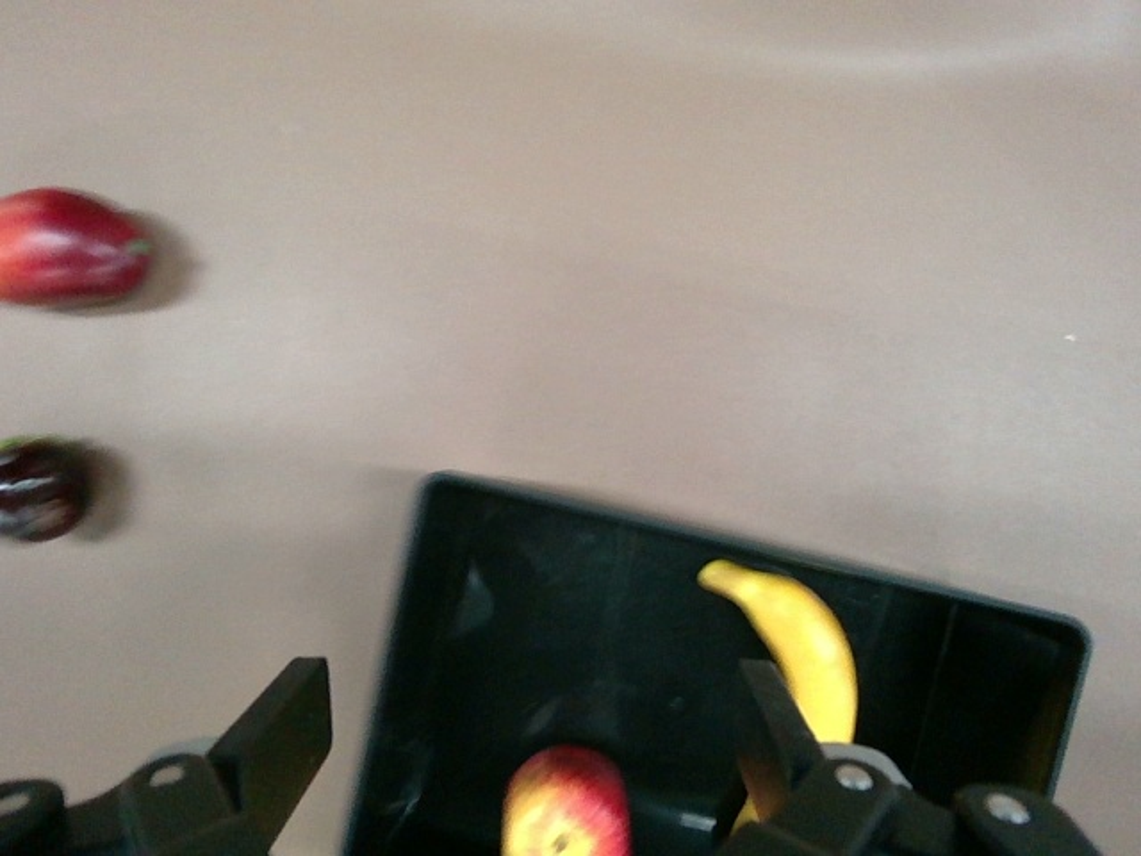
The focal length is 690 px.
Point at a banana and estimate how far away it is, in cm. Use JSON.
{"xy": [794, 642], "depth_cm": 37.5}
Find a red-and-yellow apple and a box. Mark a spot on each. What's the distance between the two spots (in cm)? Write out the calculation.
Red-and-yellow apple: at (567, 806), depth ≈ 36.0 cm
Box: at (535, 623), depth ≈ 42.4 cm
Difference across the image ≈ 8.2 cm
Depth difference = 42.4 - 36.0 = 6.4 cm
Total distance = sqrt(difference across the image^2 + depth difference^2) = sqrt(8.2^2 + 6.4^2) = 10.4 cm
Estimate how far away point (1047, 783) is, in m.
0.318
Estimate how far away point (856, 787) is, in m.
0.102
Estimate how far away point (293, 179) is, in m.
0.425
